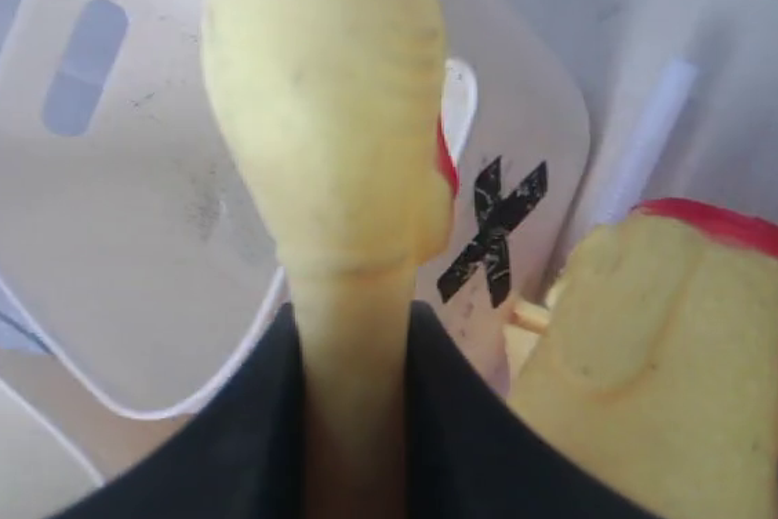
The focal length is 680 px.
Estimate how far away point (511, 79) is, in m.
0.215
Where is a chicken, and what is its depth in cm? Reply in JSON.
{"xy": [326, 47], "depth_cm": 8.3}
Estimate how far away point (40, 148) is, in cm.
34.8
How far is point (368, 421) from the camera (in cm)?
9.3
